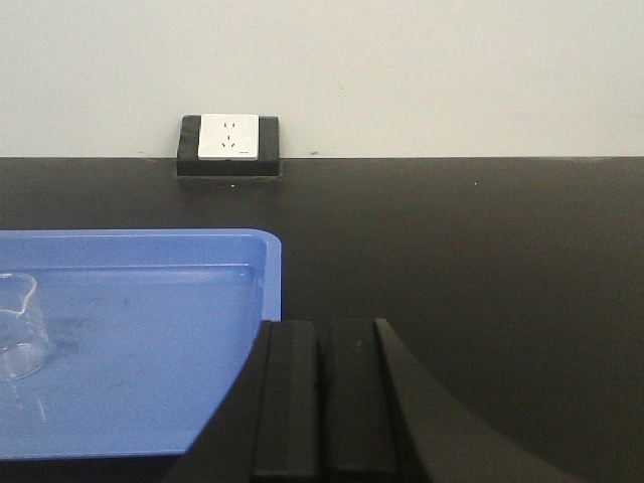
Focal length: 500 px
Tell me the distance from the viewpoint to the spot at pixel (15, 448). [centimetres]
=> I'd say 29.1 cm.
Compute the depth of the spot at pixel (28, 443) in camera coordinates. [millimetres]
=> I'd estimate 294 mm.
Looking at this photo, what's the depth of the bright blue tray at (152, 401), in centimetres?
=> Approximately 35.5 cm.
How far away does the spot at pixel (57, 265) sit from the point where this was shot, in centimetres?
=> Depth: 48.2 cm.
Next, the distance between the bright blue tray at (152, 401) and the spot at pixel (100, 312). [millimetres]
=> Looks like 124 mm.
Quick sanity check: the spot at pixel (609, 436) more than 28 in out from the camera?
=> No.
